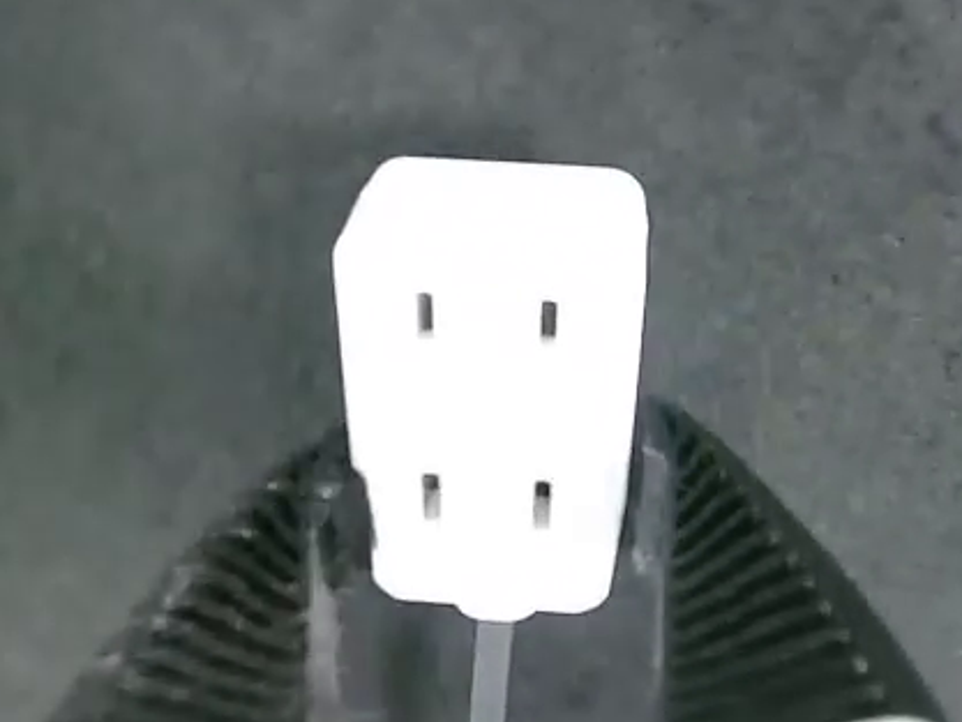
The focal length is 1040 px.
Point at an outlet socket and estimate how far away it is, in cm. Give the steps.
Position in the image: (492, 377)
Edge pixels: (342, 382), (634, 399)
Span in pixels = √((634 - 342)² + (399 - 382)²) = 292 px
True span ≈ 3.1 cm
Depth = focal length · true span / span in pixels = 1040 · 3.1 / 292 = 11.0 cm
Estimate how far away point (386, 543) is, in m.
0.122
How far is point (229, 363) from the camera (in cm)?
14.2
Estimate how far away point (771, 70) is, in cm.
12.3
